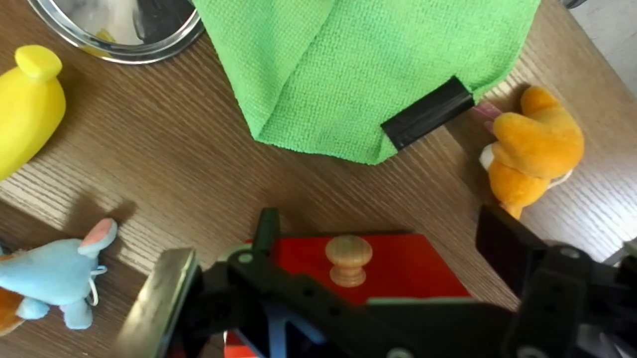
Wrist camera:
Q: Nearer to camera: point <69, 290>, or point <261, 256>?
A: Point <261, 256>
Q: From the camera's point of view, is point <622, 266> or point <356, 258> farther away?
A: Point <356, 258>
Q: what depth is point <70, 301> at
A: 21.3 cm
